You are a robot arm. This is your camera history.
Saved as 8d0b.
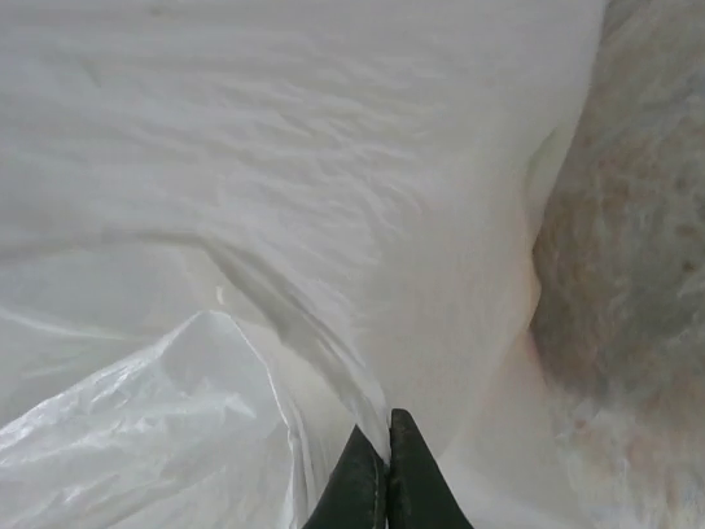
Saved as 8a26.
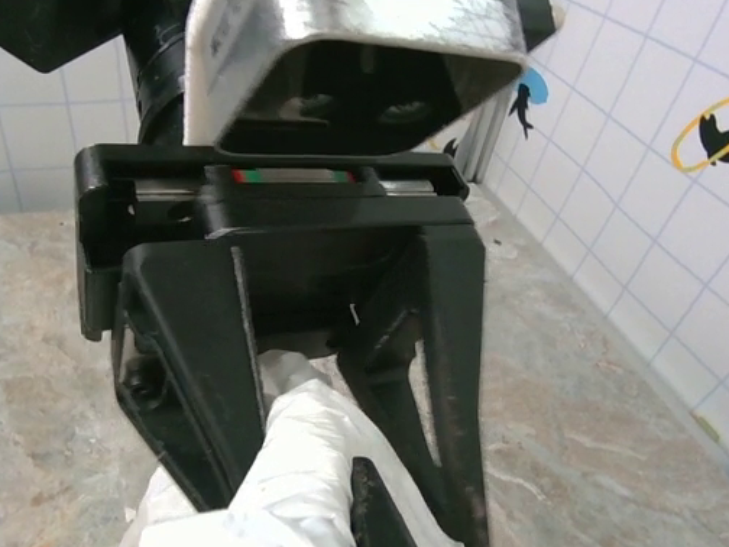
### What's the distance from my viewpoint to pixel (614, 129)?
around 697 mm

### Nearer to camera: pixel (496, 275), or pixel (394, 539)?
pixel (394, 539)

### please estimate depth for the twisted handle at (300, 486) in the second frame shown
around 80 mm

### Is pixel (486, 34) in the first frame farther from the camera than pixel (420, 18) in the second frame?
yep

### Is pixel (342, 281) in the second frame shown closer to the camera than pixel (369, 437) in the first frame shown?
nope

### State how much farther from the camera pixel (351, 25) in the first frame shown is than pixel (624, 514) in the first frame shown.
around 78 mm

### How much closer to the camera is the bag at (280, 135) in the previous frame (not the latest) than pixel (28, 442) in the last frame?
151 mm

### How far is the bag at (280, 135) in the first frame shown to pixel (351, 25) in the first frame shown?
around 82 mm

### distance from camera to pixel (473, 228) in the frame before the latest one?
around 274 mm

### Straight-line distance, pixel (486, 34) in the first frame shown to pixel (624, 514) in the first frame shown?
around 265 mm

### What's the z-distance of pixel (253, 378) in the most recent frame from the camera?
around 110 mm

